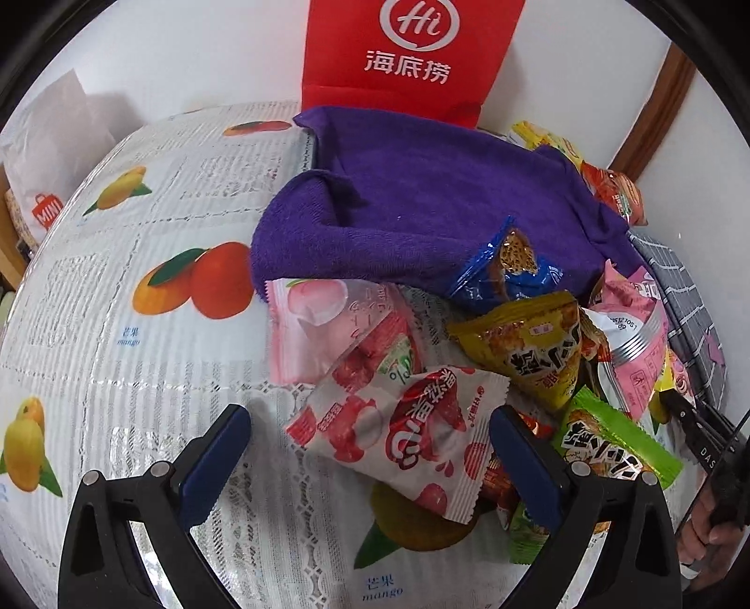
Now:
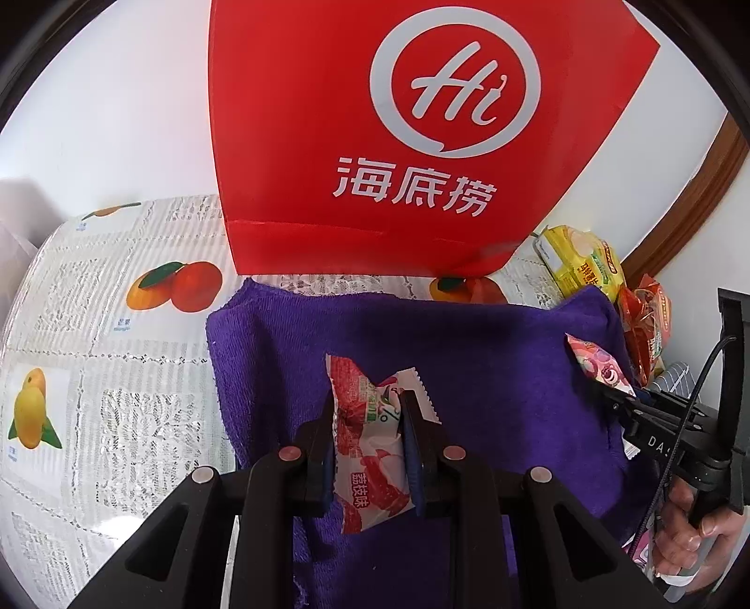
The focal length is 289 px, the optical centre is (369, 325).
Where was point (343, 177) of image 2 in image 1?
[369, 60]
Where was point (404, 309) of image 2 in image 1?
[406, 117]
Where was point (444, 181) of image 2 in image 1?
[420, 63]
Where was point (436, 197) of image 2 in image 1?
[418, 72]
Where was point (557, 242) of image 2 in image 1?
[520, 130]
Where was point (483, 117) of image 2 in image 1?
[433, 31]
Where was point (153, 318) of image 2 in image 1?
[246, 135]
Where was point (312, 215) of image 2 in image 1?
[353, 80]
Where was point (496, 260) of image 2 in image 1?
[466, 121]
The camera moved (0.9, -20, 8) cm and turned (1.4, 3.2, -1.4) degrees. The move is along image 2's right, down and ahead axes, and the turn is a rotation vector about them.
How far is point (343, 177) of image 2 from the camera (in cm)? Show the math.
Same point in image 1: (369, 60)
Lens distortion: too large to triangulate
Estimated depth ~ 13.6 cm
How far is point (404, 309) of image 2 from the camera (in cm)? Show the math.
Same point in image 1: (406, 117)
Lens distortion: too large to triangulate
Estimated depth ~ 16.9 cm
